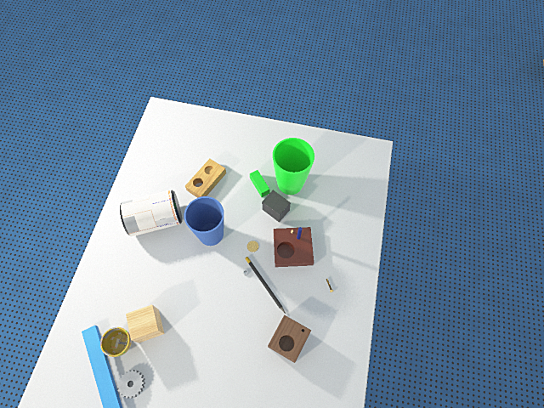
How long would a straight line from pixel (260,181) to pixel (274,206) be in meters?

roughly 0.076 m

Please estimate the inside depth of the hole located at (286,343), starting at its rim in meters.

roughly 0.021 m

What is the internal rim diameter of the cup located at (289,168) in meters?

roughly 0.077 m

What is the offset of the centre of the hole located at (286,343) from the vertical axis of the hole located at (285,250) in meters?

roughly 0.182 m

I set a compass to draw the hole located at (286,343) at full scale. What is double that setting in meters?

roughly 0.029 m

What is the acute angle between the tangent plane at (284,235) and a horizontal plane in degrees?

roughly 0 deg

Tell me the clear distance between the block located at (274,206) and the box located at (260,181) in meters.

roughly 0.012 m

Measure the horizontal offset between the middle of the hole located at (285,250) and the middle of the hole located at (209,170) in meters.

roughly 0.247 m

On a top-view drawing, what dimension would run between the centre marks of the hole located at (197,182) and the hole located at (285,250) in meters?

roughly 0.243 m

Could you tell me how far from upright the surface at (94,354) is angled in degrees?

roughly 90 deg

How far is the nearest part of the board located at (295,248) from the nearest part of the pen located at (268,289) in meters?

roughly 0.034 m

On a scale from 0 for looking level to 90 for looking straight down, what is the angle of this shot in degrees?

roughly 65 deg

